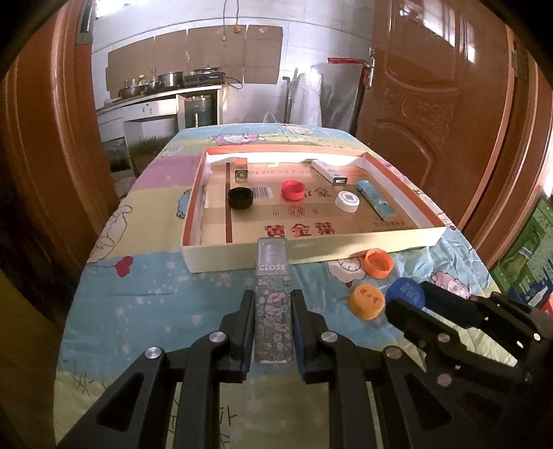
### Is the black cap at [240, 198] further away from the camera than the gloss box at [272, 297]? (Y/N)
Y

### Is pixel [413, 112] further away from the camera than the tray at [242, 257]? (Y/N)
Y

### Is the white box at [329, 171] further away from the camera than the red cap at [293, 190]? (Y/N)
Y

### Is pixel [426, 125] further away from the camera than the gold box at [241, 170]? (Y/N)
Y

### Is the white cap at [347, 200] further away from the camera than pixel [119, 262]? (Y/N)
Y

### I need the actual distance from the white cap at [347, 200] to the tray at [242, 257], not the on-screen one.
My estimate is 153mm.

